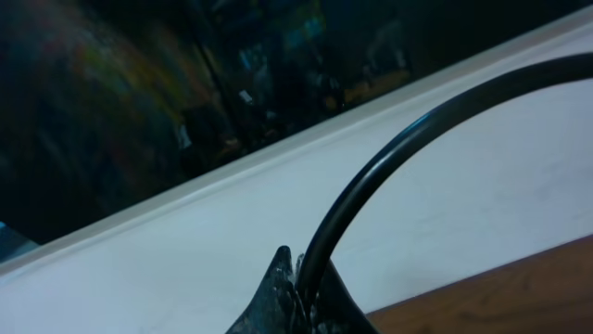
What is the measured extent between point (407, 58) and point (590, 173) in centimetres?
39.6

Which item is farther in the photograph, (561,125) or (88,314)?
(88,314)

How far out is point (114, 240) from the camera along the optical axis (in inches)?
21.25

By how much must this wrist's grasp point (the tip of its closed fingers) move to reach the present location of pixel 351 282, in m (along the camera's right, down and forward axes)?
(0.108, 0.184, 0.467)

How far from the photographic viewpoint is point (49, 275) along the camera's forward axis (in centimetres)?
56.1

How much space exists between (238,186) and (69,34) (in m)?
0.529

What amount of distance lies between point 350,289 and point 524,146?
0.392 meters

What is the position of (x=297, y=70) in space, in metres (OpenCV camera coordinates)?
(0.009, -0.215, 0.683)

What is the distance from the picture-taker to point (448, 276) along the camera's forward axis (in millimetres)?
563

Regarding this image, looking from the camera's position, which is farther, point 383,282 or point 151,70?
point 151,70

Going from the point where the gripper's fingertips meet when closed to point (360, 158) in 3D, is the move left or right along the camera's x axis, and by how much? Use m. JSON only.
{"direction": "right", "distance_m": 0.111}

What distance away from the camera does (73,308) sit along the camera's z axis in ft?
1.899

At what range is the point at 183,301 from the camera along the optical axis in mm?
571

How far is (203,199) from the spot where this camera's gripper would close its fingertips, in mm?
454

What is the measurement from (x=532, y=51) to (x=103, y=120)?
872 mm

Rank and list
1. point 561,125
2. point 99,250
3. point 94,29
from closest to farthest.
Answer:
point 561,125 → point 99,250 → point 94,29

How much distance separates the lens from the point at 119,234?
535 mm

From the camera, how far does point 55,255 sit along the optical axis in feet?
1.825

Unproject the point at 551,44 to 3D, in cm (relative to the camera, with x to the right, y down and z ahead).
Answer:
(41.2, -19.4, 47.6)

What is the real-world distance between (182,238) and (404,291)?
16.77 inches

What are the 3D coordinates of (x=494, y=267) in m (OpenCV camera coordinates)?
(0.377, 0.192, 0.560)

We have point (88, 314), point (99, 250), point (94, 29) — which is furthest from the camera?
point (94, 29)

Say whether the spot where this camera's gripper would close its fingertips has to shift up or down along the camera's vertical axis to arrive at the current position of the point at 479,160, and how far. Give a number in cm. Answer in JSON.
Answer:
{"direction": "up", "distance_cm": 4.4}

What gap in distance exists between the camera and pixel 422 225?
532mm

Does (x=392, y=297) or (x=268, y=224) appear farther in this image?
(x=392, y=297)

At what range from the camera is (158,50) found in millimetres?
664

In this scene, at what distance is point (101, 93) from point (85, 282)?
1.349 feet
